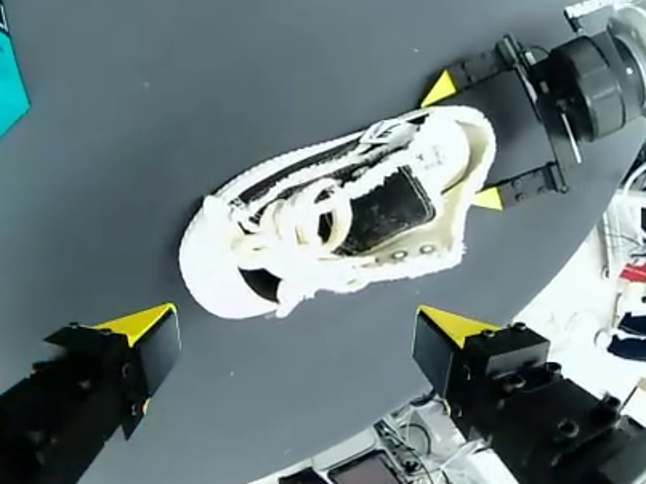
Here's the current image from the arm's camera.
Input: Distance, the shoe @ (335, 217) to the surface at (194, 359)?
Output: 18.8cm
Input: Distance, the surface at (254, 399) to the surface at (470, 197)?
Output: 25.9cm
Input: Distance, the surface at (273, 346) to the surface at (467, 225)?
Output: 21.1cm
Input: Distance, the surface at (226, 93) to the surface at (24, 276)?
Output: 25.6cm
Input: Nearer to camera: the surface at (467, 225), or the shoe @ (335, 217)?
Output: The shoe @ (335, 217) is closest.
Input: Camera-to-surface at (470, 197) range?
Output: Estimated at 23.7cm.
Input: I need to know which of the surface at (226, 93) and the surface at (273, 346) is farther from the camera.
Output: My answer is the surface at (273, 346).
Input: Quick sanity check: the surface at (194, 359) more than 20cm out from the camera? True or false?
Output: True
